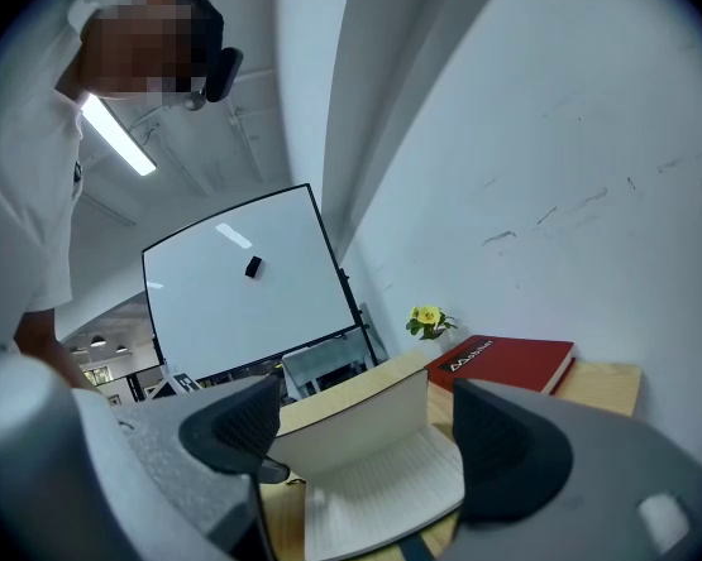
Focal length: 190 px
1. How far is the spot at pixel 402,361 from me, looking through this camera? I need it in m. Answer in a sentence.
The estimated depth of the spot at pixel 402,361 from the camera is 0.557m.
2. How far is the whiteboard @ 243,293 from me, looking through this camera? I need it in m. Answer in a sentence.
The estimated depth of the whiteboard @ 243,293 from the camera is 0.963m.
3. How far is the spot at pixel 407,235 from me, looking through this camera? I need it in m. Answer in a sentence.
The estimated depth of the spot at pixel 407,235 from the camera is 0.605m.
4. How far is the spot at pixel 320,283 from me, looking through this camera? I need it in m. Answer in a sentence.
The estimated depth of the spot at pixel 320,283 from the camera is 1.025m.
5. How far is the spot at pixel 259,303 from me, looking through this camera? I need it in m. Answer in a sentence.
The estimated depth of the spot at pixel 259,303 from the camera is 0.967m.
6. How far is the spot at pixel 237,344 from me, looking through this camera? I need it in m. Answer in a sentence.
The estimated depth of the spot at pixel 237,344 from the camera is 0.916m.
